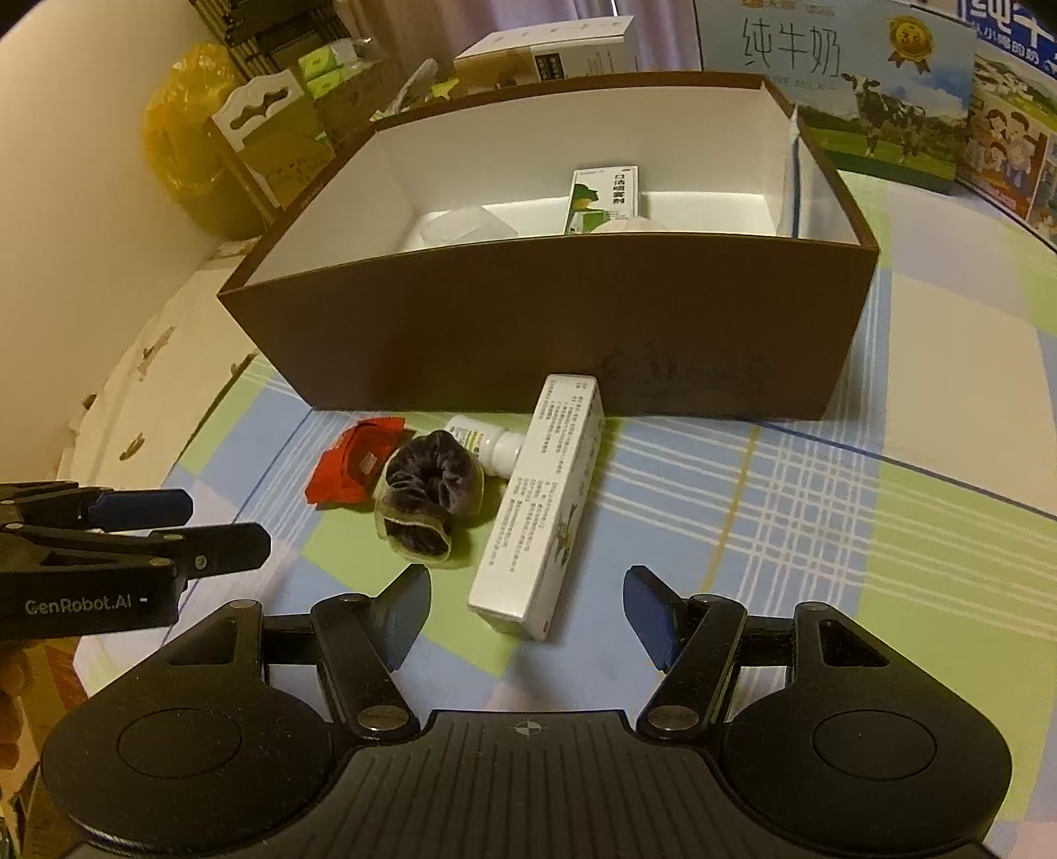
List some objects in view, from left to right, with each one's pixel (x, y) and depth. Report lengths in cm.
yellow plastic bag: [180, 152], 94.3 cm
white wooden chair: [250, 105], 96.9 cm
brown open box: [345, 111], 88.5 cm
red plastic packet: [347, 472], 27.1 cm
brown open box: [427, 266], 20.4 cm
white plastic bottle: [497, 448], 25.3 cm
white cardboard box: [520, 572], 19.8 cm
white cardboard box: [599, 195], 34.6 cm
white cardboard box: [608, 45], 34.4 cm

